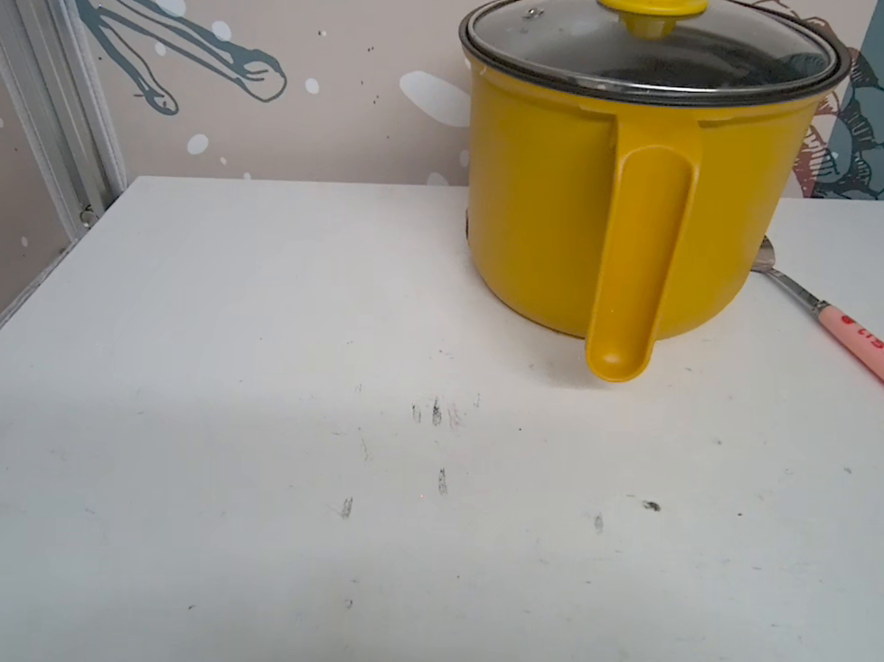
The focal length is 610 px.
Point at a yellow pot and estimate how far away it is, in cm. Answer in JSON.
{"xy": [624, 200], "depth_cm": 22.0}
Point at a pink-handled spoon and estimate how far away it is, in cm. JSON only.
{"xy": [881, 358], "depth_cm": 29.1}
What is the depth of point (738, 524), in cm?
23.7
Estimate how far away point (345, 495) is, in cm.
24.6
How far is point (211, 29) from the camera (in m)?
0.420
